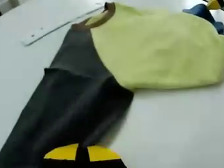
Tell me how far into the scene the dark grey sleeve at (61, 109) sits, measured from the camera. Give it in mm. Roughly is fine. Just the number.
141

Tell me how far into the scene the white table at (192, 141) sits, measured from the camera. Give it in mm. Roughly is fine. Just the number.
129

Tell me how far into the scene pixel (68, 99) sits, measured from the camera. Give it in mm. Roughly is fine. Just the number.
150

